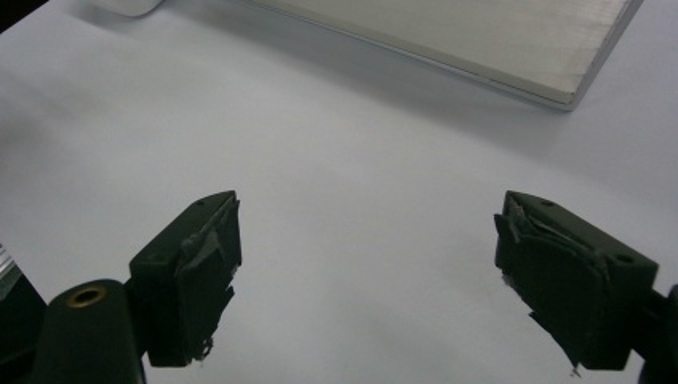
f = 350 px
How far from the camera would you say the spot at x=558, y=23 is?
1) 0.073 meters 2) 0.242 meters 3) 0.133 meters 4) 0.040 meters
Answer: 2) 0.242 meters
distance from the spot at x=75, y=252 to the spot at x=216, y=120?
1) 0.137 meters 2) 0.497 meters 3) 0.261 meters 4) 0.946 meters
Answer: 1) 0.137 meters
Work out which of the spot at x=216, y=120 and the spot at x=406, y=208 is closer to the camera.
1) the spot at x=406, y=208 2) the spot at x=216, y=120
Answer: 1) the spot at x=406, y=208
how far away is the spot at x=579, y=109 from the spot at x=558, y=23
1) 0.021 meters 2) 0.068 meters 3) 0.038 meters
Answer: 2) 0.068 meters
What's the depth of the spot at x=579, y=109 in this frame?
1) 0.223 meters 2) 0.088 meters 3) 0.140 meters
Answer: 1) 0.223 meters
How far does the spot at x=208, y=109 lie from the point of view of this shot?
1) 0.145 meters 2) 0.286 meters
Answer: 2) 0.286 meters
